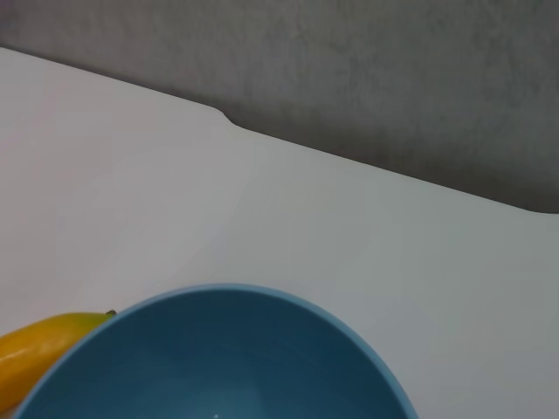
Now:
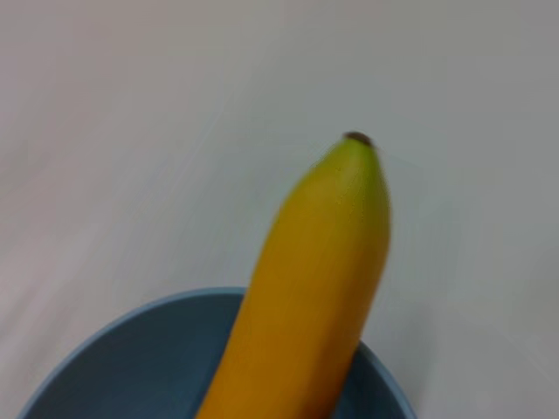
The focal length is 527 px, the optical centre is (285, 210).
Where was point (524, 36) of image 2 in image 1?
[452, 225]
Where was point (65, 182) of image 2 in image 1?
[45, 242]
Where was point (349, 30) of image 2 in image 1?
[320, 182]
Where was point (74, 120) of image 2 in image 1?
[67, 190]
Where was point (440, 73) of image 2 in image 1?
[385, 236]
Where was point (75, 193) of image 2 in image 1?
[53, 254]
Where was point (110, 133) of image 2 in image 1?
[98, 210]
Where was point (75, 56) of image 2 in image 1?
[81, 136]
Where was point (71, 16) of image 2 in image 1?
[85, 101]
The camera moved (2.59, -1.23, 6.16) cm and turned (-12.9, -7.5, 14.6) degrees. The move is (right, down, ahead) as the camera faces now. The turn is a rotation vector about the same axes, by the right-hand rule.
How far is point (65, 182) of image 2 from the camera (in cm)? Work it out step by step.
Same point in image 1: (45, 242)
Lens distortion: small
With the camera's turn undone = (45, 242) rotated by (12.9, 7.5, -14.6) degrees = (124, 174)
Parallax in x = 124 − 65 = 59 px
Pixels from centre = 124 − 285 = -161 px
Depth = (focal length × move right − pixels from centre × move ahead) ÷ parallax = (527 × 2.59 − (-161) × 6.16) ÷ 59 = (1364.93 − (-991.76)) ÷ 59 = 2356.69 ÷ 59 = 39.9 cm
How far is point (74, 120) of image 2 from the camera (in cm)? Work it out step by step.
Same point in image 1: (67, 190)
Lens distortion: small
With the camera's turn undone = (67, 190) rotated by (12.9, 7.5, -14.6) degrees = (127, 120)
Parallax in x = 127 − 74 = 53 px
Pixels from centre = 127 − 285 = -158 px
Depth = (focal length × move right − pixels from centre × move ahead) ÷ parallax = (527 × 2.59 − (-158) × 6.16) ÷ 53 = (1364.93 − (-973.28)) ÷ 53 = 2338.21 ÷ 53 = 44.1 cm
